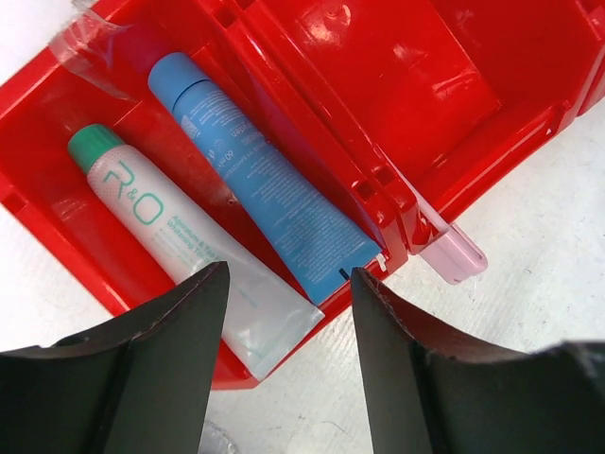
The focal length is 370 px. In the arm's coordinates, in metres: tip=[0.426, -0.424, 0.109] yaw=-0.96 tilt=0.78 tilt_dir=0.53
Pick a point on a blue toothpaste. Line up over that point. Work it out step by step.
Blue toothpaste: pixel (316, 240)
Where the gripper would land: (285, 255)
Offset right in the image ~ 0.016 m
Offset up in the image ~ 0.009 m
Image right, in the arm's axes = (cos(yaw), sin(yaw)) = (cos(-0.96), sin(-0.96)) = (0.574, -0.819)
Image up, in the arm's axes = (-sin(yaw), cos(yaw)) = (0.819, 0.574)
Move = offset right * image right + offset up * image up = 0.016 * (0.574, -0.819) + 0.009 * (0.819, 0.574) = (0.017, -0.008) m
New position = tip + move = (0.426, -0.424) + (0.017, -0.008) = (0.443, -0.432) m
Length of the move = sqrt(0.017**2 + (-0.008)**2) = 0.019 m
Lined up to begin with (within 0.02 m)? 0.019 < 0.02, so yes
